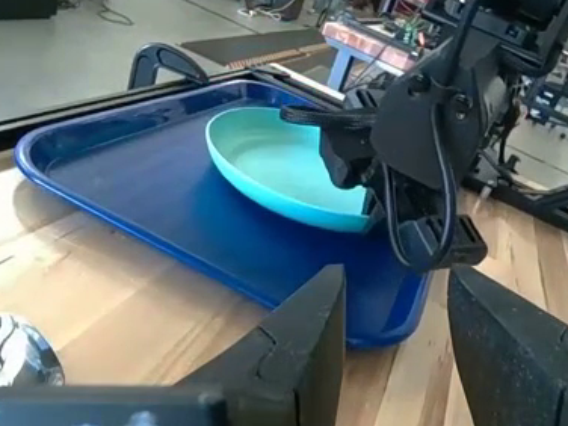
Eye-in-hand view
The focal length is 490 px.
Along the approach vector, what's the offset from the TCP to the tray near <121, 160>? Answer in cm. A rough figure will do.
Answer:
35 cm from the fingertips.
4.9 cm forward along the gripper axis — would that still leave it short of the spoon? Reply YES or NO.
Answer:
YES.
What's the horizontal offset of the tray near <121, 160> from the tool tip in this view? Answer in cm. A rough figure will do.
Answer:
Approximately 23 cm to the left.
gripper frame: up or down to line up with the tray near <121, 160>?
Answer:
To aim directly at the tray near <121, 160>, the end effector must shift, in its own frame, down.
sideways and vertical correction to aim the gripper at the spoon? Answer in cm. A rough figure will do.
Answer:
About 18 cm to the left and 10 cm down.
